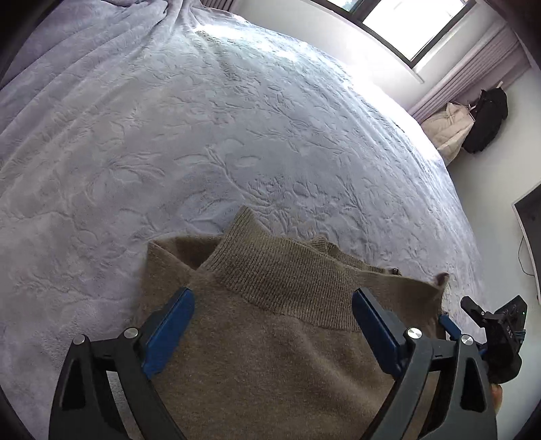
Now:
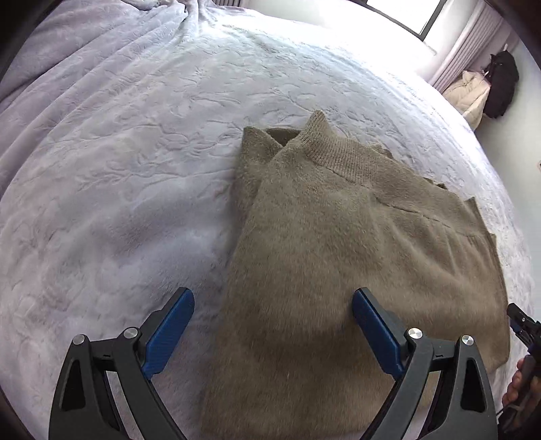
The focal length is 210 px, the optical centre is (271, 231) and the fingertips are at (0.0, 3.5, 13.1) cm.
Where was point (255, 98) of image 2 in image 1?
[184, 165]
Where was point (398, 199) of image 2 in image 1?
[328, 314]
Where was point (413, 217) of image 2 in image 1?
[338, 337]
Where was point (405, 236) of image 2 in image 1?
[325, 361]
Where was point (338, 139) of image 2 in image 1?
[269, 243]
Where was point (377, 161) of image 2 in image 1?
[312, 268]
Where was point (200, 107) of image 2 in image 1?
[116, 185]
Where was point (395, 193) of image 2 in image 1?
[325, 307]
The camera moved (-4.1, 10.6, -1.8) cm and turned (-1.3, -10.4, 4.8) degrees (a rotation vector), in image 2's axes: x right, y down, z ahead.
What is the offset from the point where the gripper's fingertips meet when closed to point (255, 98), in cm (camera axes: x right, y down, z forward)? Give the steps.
Match in image 1: (184, 165)
Lens distortion: too large to triangulate
Estimated depth ≈ 23.0 cm
Right of the camera ≈ -2.1 cm
Down from the camera ≈ -17.1 cm
From the fingertips = (right, down, depth) − fingertips = (-2.1, -17.1, 23.0) − (0.0, 3.5, 13.1) = (-2.1, -20.6, 9.9) cm
Between the fingers? no
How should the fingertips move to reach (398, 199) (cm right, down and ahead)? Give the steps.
Match in image 1: (328, 314)
Lens distortion: too large to triangulate
Estimated depth ≈ 17.7 cm
Right of the camera ≈ 12.5 cm
Down from the camera ≈ -3.1 cm
From the fingertips = (right, down, depth) − fingertips = (12.5, -3.1, 17.7) − (0.0, 3.5, 13.1) = (12.5, -6.6, 4.6) cm
Between the fingers? no
